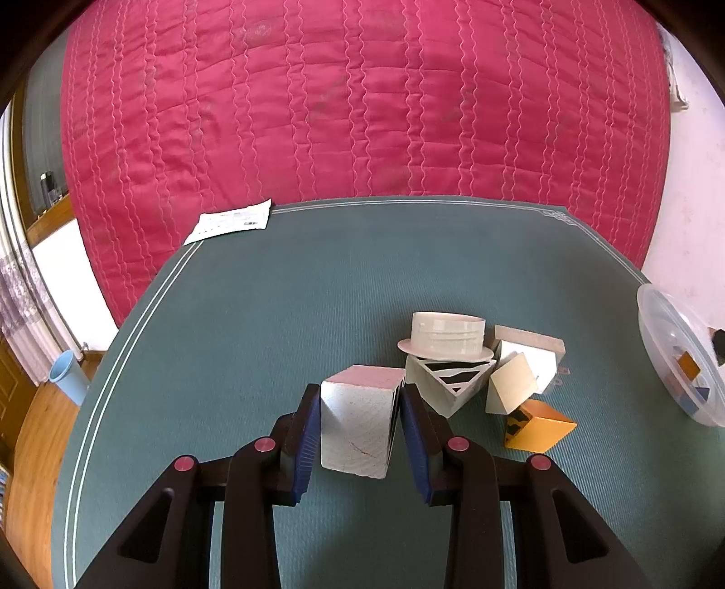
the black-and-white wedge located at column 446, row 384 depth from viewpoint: 15.0 cm.
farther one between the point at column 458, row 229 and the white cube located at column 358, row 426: The point at column 458, row 229.
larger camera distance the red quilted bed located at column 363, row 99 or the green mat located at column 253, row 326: The red quilted bed.
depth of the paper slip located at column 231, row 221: 41.8 cm.
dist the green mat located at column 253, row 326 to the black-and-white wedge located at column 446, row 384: 17.0 cm.
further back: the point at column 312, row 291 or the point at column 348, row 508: The point at column 312, row 291.
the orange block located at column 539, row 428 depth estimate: 12.0 cm.
